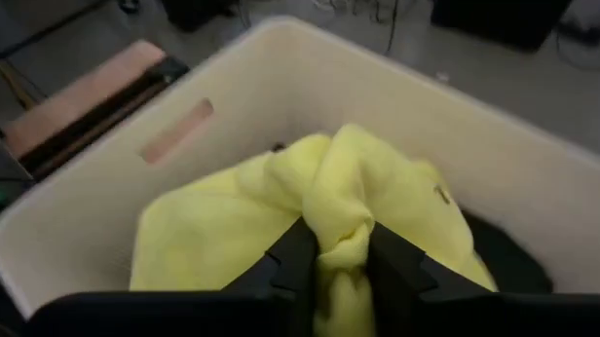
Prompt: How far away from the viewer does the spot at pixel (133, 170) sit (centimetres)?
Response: 26.5cm.

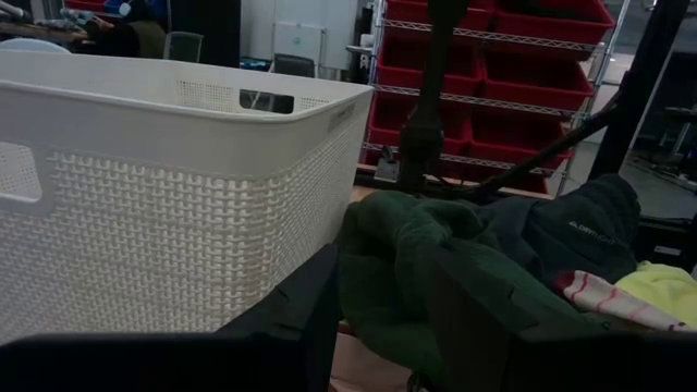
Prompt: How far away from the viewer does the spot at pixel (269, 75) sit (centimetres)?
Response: 47.6cm.

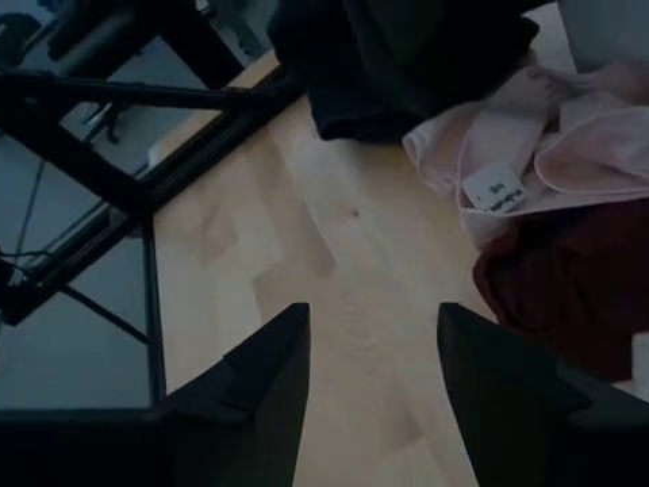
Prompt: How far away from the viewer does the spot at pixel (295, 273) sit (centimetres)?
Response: 41.3cm.

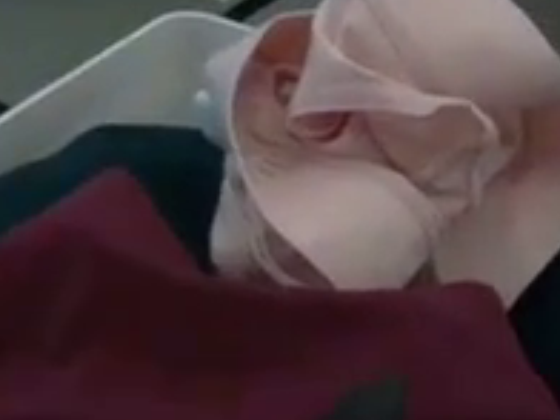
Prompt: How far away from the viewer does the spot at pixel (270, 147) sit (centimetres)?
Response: 34.1cm.

